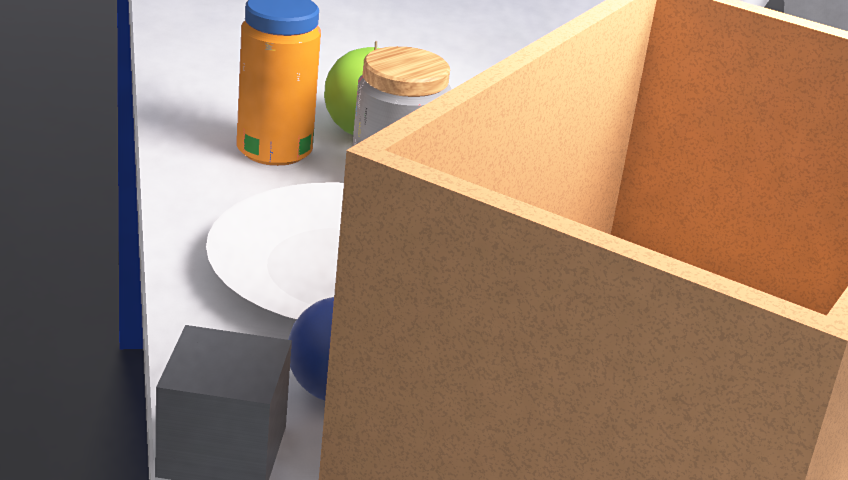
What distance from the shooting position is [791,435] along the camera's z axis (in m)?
0.63

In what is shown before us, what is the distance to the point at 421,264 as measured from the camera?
70.6 centimetres

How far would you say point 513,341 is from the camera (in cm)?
69.3

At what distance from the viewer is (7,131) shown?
276.6 centimetres

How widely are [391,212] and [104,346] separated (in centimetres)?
155.7

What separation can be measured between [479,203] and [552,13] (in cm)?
90.5

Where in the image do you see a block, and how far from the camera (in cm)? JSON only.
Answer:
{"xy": [221, 406], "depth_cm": 77.6}

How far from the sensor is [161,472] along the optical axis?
0.80m

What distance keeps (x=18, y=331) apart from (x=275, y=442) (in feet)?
4.82

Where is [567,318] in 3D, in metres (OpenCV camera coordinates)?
(0.069, 0.038, 0.670)

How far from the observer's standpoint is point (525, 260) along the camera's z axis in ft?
2.20

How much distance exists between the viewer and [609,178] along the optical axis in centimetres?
102.9

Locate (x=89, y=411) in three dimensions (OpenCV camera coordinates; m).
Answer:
(-0.486, 0.249, 2.030)

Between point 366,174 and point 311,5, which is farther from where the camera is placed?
point 311,5

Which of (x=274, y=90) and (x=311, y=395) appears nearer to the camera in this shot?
(x=311, y=395)

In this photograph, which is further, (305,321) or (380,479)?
(305,321)

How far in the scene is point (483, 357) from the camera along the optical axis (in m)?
0.71

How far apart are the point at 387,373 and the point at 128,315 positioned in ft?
4.79
